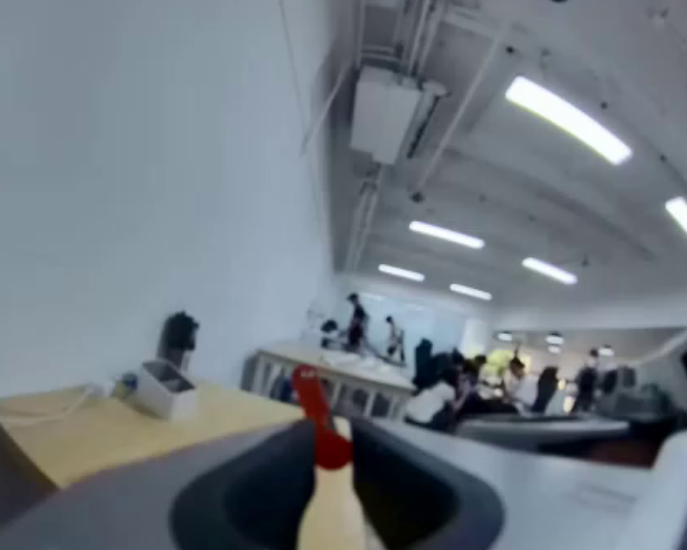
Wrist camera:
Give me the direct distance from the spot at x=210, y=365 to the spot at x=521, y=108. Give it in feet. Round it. 11 ft.
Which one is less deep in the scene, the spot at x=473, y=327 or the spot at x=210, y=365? The spot at x=210, y=365.
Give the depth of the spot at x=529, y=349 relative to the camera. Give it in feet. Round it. 14 ft.
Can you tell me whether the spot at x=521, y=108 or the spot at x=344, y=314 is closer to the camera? The spot at x=521, y=108.
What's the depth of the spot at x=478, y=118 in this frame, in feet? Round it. 8 ft.
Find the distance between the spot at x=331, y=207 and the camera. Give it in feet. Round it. 12 ft.
